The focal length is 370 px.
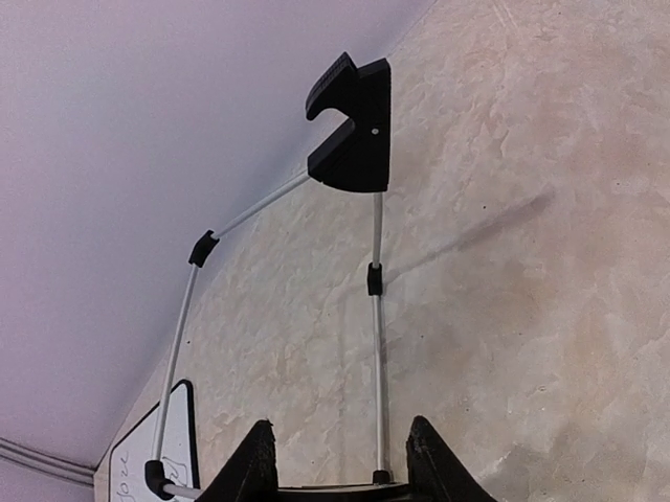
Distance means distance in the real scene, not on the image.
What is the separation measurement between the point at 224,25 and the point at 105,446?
0.740 m

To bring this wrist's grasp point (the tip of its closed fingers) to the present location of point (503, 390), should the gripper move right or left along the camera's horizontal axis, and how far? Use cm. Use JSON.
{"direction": "right", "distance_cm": 8.7}

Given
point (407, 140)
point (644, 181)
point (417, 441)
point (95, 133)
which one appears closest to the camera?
point (417, 441)

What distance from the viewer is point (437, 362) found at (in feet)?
0.686

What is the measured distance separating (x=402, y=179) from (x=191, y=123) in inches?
11.02

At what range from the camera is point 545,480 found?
0.434ft

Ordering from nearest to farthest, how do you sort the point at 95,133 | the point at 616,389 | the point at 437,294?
the point at 616,389 < the point at 437,294 < the point at 95,133

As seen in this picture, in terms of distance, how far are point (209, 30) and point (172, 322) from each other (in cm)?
41.3

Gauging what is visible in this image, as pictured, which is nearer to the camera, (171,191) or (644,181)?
(644,181)

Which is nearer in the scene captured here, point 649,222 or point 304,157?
point 649,222

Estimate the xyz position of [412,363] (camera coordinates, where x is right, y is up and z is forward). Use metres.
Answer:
(0.048, -0.070, 0.221)

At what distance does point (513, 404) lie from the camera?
6.48 inches

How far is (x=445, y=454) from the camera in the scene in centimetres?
7.2

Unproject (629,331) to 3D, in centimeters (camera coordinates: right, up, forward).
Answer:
(14.3, -3.9, 13.8)

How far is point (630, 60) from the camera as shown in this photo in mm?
191

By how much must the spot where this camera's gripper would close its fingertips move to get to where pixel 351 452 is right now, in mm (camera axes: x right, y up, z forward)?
(8, -80, 122)

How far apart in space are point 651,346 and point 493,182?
0.505 feet

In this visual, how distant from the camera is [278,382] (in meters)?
0.296

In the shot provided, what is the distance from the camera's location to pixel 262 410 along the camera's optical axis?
292 mm

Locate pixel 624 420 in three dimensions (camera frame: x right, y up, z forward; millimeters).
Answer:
(132, -78, 120)

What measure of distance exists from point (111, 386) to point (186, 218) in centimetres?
32.2

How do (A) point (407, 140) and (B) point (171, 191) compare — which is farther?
(B) point (171, 191)

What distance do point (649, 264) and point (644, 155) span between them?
0.073 m

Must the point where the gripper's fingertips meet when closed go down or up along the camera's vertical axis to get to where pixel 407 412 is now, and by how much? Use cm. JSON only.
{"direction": "down", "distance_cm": 4.6}

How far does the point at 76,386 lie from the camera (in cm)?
47.8

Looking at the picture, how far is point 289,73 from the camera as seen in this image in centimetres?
44.7

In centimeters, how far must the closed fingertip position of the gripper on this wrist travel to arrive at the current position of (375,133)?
12.4
